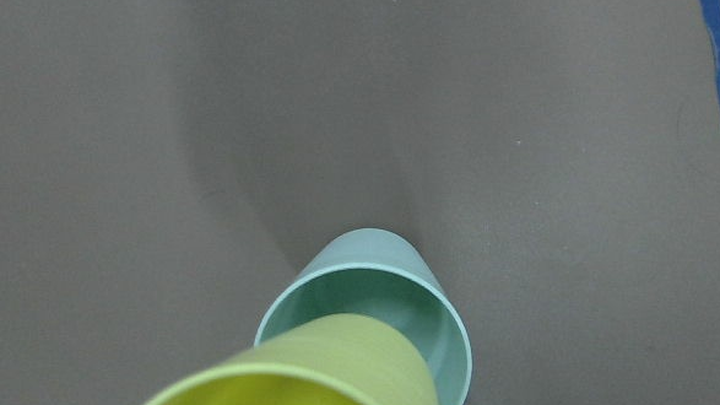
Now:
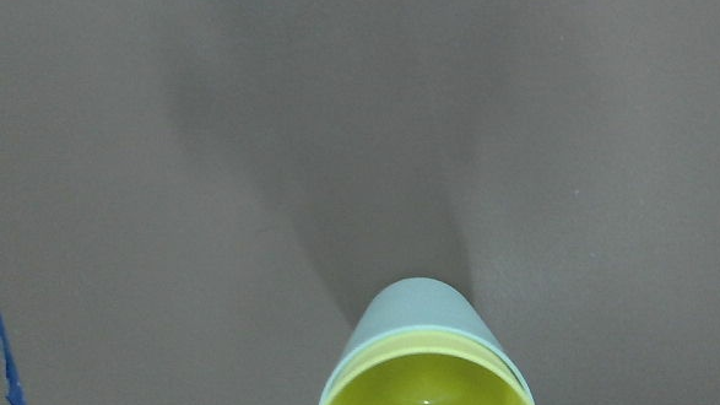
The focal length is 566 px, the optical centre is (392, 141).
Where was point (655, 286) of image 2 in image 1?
[598, 231]
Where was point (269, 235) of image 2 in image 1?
[220, 195]
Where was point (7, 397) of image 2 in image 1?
out of view
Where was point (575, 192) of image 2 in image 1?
[517, 142]
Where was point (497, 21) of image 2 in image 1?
out of view
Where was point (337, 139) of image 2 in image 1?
[282, 99]
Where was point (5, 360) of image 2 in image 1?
out of view
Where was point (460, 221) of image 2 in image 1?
[406, 175]
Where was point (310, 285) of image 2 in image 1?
[263, 242]
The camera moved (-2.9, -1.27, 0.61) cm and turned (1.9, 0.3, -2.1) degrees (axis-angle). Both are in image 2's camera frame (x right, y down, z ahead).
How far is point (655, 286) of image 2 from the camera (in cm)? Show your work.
Match in image 1: (598, 231)
Lens distortion: small
Without the rotation = (598, 231) rotated by (-1.9, -0.3, 2.1) degrees = (592, 258)
Disparity in x = 592 - 655 = -63 px
Pixels from centre = 592 - 392 = 200 px
Depth = (focal length × move right - pixels from centre × move ahead) / disparity = (566 × (-2.9) - 200 × 0.61) / (-63) = (-1641.4 - 122) / (-63) = -1763.4 / (-63) = 28.0 cm
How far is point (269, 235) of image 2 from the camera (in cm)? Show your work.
Match in image 1: (220, 195)
Lens distortion: small
Without the rotation = (220, 195) rotated by (-1.9, -0.3, 2.1) degrees = (214, 208)
Disparity in x = 214 - 269 = -55 px
Pixels from centre = 214 - 392 = -178 px
Depth = (focal length × move right - pixels from centre × move ahead) / disparity = (566 × (-2.9) - (-178) × 0.61) / (-55) = (-1641.4 - (-108.58)) / (-55) = -1532.82 / (-55) = 27.9 cm
